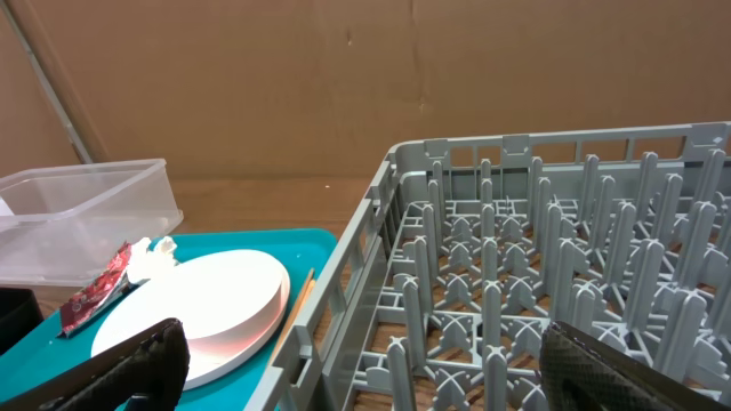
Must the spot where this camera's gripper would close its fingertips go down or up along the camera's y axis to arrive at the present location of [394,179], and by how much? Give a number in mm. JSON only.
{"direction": "up", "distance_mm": 64}

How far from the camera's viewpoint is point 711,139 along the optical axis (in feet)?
1.25

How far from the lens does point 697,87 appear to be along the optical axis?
18.05 inches

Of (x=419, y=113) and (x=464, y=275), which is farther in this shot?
(x=419, y=113)

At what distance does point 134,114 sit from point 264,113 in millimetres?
334

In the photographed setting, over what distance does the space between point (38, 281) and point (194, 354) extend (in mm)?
370

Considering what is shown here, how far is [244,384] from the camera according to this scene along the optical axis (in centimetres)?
30.4

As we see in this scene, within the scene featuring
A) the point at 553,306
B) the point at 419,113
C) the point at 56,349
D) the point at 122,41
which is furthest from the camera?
the point at 122,41

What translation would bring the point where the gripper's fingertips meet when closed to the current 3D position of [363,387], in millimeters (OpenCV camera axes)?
(1, 100, 176)

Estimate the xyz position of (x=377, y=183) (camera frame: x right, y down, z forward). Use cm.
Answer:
(1.5, -2.1, 37.9)

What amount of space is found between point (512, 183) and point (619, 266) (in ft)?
0.55

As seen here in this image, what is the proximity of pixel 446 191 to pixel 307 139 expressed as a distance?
12.04 inches

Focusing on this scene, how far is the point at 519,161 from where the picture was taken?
0.44 m

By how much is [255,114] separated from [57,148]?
0.58 metres

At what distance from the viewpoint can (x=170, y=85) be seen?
2.367ft

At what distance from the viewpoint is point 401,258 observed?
0.40 metres

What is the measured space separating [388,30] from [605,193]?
0.37 meters

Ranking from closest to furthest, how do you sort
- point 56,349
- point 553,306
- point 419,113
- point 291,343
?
point 291,343 → point 553,306 → point 56,349 → point 419,113

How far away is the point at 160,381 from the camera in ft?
0.27

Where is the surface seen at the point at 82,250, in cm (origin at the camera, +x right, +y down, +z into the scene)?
(-35.1, 5.8, 46.0)

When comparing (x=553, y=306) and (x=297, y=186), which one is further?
(x=297, y=186)

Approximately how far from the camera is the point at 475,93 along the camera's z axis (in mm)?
545

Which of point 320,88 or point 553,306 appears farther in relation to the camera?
point 320,88

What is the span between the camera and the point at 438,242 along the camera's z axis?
402 mm

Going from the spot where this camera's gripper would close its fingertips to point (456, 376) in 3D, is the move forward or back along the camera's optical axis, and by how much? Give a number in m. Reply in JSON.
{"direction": "forward", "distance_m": 0.153}

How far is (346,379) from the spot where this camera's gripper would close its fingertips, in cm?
19.0

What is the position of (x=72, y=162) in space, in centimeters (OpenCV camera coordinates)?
(-73.5, -10.5, 93.1)
